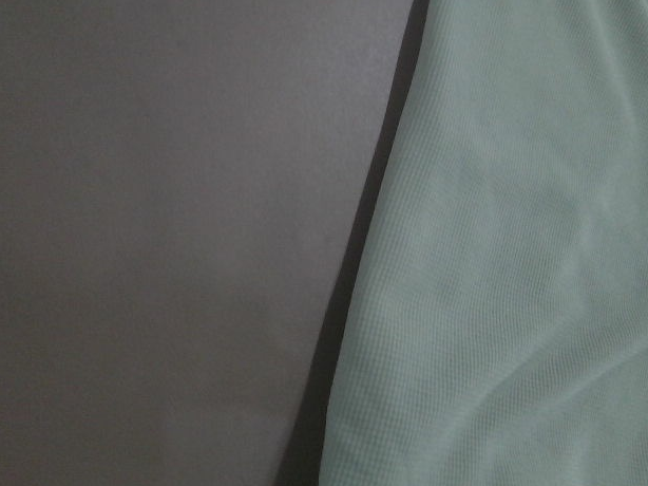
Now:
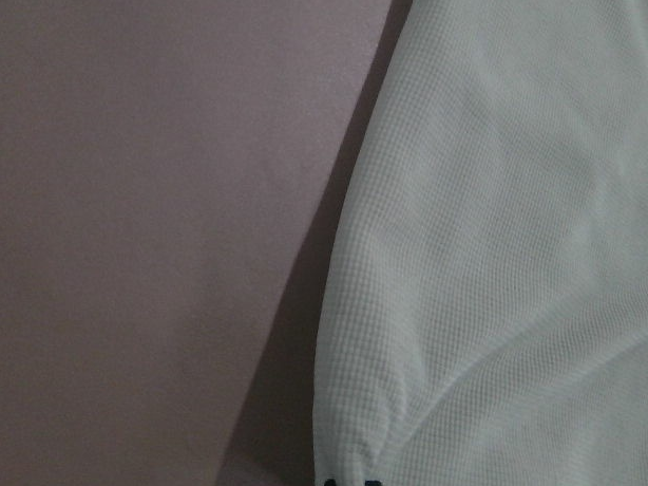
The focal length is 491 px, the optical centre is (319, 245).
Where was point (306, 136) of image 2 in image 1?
[329, 215]
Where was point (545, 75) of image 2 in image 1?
[531, 131]
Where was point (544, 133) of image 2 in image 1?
[532, 183]
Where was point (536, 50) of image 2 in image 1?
[522, 110]
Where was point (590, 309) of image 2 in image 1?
[581, 333]
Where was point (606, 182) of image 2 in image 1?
[591, 218]
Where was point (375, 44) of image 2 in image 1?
[382, 128]
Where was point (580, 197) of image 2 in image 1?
[568, 235]
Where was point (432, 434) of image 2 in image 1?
[447, 455]
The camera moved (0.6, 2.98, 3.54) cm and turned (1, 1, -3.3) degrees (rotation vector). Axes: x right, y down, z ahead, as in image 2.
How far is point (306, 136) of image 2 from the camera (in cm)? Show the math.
In image 1: (329, 215)
Lens distortion: small
Corrected for the turn = (329, 215) rotated by (-1, -1, 3.3) degrees = (322, 224)
Shift in y = 224 − 136 = 88 px
Pixels from centre = 224 − 245 = -21 px
Depth = (focal length × move down − pixels from centre × move ahead) ÷ shift = (491 × 2.98 − (-21) × 3.54) ÷ 88 = (1463.18 − (-74.34)) ÷ 88 = 1537.52 ÷ 88 = 17.5 cm
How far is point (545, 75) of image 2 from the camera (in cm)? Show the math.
In image 1: (531, 131)
Lens distortion: small
Corrected for the turn = (531, 131) rotated by (-1, -1, 3.3) degrees = (526, 153)
Shift in y = 153 − 75 = 78 px
Pixels from centre = 153 − 245 = -92 px
Depth = (focal length × move down − pixels from centre × move ahead) ÷ shift = (491 × 2.98 − (-92) × 3.54) ÷ 78 = (1463.18 − (-325.68)) ÷ 78 = 1788.86 ÷ 78 = 22.9 cm
